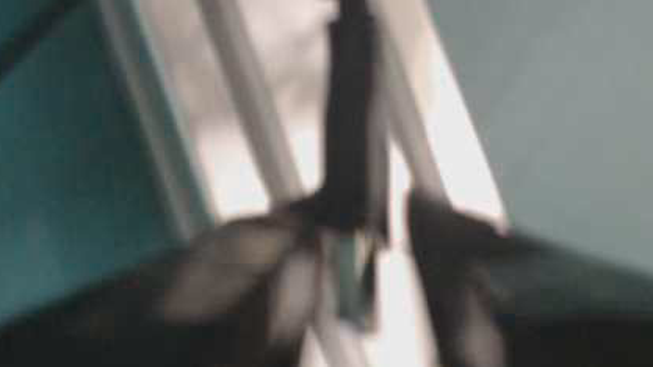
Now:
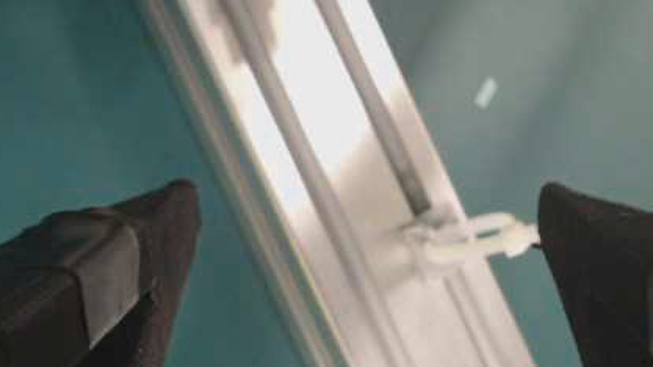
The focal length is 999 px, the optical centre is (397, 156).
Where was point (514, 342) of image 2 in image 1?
out of view
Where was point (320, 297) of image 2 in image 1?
out of view
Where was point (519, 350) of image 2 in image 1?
out of view
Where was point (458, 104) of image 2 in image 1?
out of view
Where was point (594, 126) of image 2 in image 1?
out of view
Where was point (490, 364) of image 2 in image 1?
out of view
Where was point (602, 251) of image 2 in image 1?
on the gripper
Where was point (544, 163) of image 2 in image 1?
out of view
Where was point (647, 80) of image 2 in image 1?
out of view
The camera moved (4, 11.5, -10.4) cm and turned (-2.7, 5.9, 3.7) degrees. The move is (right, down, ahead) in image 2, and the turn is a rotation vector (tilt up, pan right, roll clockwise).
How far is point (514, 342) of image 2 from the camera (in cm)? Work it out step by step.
Same point in image 1: out of view, so can't triangulate
Depth by eye ≈ 31.2 cm
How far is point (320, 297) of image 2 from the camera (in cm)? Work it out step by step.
Same point in image 1: out of view, so can't triangulate
Depth by eye ≈ 27.9 cm
